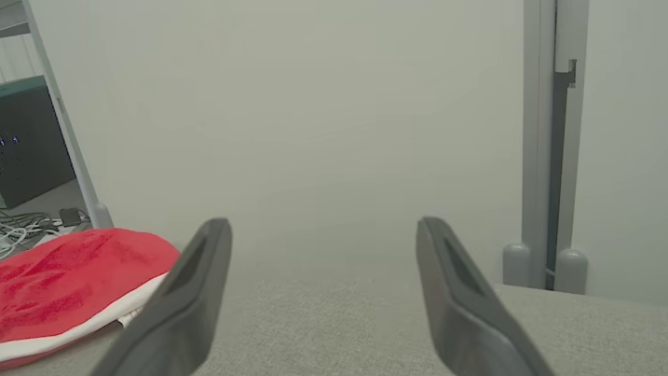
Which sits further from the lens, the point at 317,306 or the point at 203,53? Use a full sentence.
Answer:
Between the point at 203,53 and the point at 317,306, the greater distance from the camera belongs to the point at 203,53.
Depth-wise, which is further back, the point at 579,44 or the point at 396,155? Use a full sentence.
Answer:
Checking the point at 579,44 against the point at 396,155, the farther from the camera turns out to be the point at 396,155.
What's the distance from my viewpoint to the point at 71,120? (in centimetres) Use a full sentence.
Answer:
Looking through the camera, the point at 71,120 is about 105.8 centimetres away.
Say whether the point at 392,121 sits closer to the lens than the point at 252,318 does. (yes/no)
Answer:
No
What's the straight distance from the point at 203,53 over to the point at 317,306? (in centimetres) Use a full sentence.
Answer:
A straight line from the point at 203,53 to the point at 317,306 would be 58.4 centimetres long.
